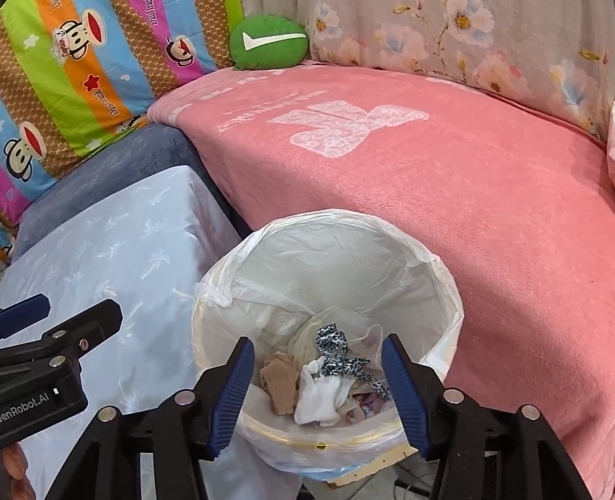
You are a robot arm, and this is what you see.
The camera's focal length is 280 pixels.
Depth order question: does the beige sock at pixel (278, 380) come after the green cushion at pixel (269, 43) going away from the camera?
No.
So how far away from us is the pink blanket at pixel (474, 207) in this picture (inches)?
Depth: 10.8 inches.
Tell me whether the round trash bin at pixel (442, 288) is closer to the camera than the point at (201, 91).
Yes.
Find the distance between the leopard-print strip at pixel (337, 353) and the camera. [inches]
I'd say 14.3 inches.
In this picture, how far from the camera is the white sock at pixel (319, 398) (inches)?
It's 12.2 inches away.
